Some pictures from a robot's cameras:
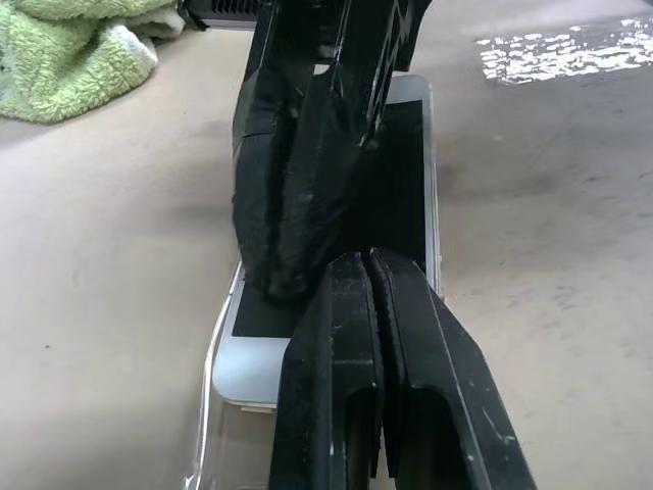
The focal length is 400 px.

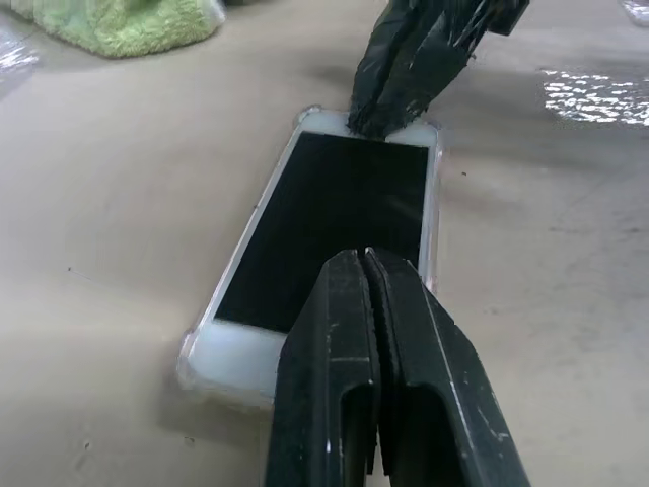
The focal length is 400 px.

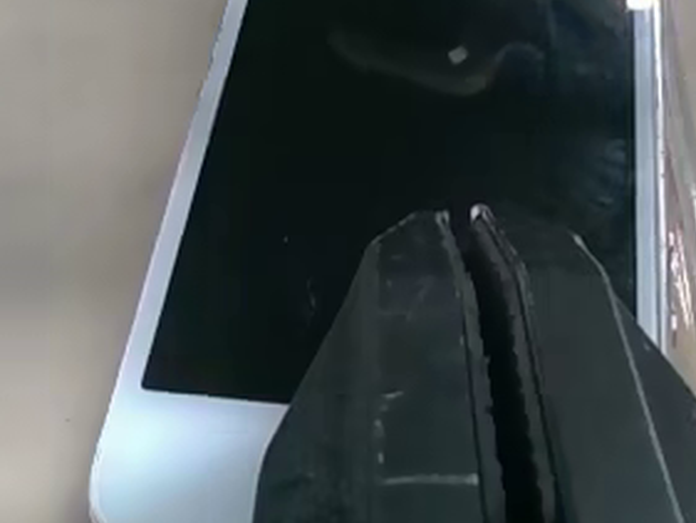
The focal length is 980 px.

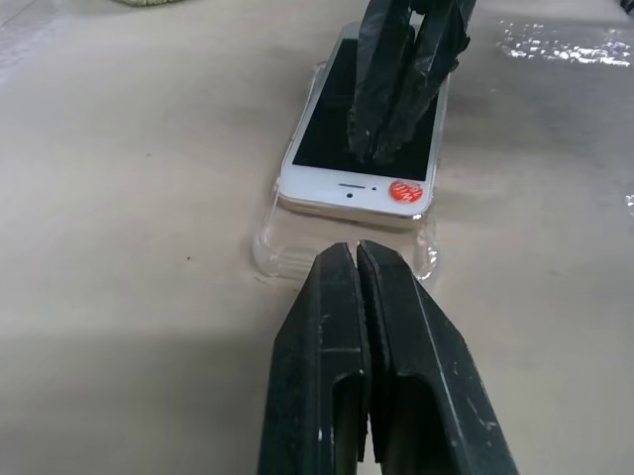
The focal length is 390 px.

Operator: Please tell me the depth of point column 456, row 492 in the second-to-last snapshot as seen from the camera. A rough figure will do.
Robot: about 61 mm
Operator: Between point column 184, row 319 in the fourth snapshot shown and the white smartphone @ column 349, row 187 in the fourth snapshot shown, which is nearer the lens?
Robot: point column 184, row 319 in the fourth snapshot shown
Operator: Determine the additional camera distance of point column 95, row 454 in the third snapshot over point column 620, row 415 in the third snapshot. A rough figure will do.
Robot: about 37 mm
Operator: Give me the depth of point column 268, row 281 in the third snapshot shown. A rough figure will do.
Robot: about 109 mm
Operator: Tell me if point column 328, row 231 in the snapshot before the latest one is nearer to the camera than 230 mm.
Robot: yes
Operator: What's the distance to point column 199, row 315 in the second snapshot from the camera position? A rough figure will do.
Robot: about 106 mm
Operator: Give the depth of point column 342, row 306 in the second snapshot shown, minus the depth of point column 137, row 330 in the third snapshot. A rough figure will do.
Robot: -39 mm
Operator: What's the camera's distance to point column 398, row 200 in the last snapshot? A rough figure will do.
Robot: about 132 mm
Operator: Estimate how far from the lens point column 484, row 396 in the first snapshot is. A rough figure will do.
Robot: about 58 mm
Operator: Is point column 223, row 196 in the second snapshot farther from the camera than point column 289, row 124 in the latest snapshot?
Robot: no
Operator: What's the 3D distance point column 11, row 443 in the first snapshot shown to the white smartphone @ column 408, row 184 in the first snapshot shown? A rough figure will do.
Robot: about 127 mm
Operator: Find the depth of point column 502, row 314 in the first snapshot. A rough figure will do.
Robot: about 104 mm
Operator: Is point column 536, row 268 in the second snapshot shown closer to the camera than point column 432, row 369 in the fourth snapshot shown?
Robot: no
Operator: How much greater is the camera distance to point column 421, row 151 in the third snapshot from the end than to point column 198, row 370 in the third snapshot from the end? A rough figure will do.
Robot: about 53 mm
